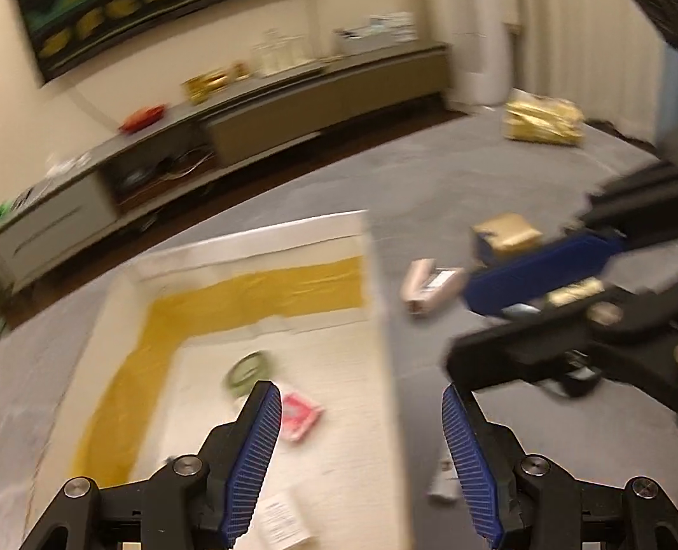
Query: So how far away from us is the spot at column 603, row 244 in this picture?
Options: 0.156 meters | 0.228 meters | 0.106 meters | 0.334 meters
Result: 0.106 meters
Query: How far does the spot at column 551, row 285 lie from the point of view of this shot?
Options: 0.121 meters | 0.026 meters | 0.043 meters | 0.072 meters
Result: 0.121 meters
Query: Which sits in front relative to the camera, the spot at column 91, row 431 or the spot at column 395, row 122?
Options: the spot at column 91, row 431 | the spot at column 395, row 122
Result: the spot at column 91, row 431
